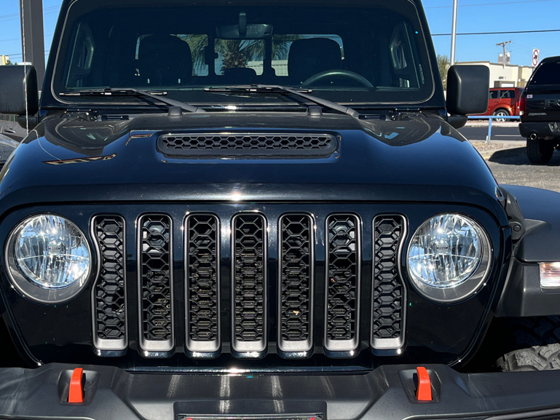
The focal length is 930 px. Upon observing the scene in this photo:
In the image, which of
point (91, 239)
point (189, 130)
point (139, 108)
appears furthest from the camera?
point (139, 108)

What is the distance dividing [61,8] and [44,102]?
1.58 feet

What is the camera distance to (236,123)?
122 inches

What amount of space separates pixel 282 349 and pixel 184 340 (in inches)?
10.5

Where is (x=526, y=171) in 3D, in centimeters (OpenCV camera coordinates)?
(434, -67, 1672)

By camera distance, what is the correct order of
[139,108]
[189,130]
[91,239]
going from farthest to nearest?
[139,108] > [189,130] > [91,239]

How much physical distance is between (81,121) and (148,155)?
85 centimetres

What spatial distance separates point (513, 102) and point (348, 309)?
37.6m

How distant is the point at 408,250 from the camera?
2483 millimetres

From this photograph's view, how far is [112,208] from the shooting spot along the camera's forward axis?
2.45 meters

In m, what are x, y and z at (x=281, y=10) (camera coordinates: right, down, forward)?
(0.00, -0.84, 4.03)

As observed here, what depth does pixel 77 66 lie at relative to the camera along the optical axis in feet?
12.7

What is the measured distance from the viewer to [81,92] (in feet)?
12.3

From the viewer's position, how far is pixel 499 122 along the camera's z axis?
42040 millimetres

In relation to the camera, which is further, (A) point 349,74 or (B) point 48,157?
(A) point 349,74

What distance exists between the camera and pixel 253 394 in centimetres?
234

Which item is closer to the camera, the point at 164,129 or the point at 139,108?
the point at 164,129

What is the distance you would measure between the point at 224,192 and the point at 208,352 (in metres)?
0.44

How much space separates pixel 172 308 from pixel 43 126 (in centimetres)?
127

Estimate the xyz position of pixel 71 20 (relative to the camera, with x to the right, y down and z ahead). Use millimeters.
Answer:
(-874, -791, 3960)

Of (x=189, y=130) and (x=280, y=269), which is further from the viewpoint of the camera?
(x=189, y=130)

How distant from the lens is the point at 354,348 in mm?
2508

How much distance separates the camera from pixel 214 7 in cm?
401
